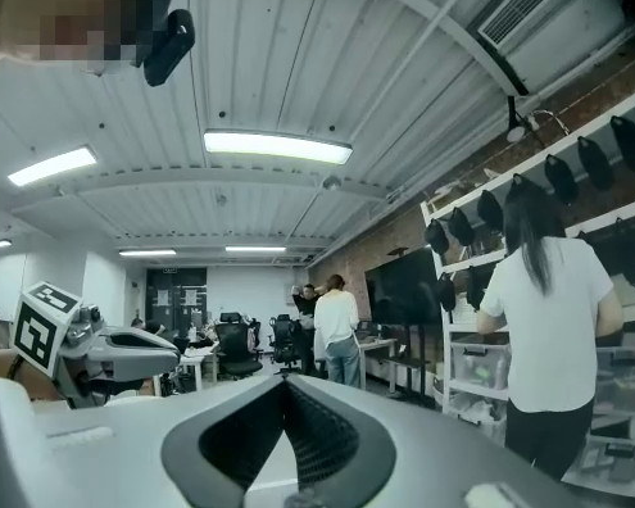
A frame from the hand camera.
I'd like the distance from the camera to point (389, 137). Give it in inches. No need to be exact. Looks like 75in.
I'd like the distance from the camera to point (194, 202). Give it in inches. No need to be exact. Looks like 99in.
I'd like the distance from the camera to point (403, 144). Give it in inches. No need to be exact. Looks like 78in.
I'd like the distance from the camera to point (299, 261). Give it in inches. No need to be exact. Looks like 195in.
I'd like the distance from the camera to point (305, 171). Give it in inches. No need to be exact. Looks like 91in.
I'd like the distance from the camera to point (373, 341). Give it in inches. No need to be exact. Looks like 92in.
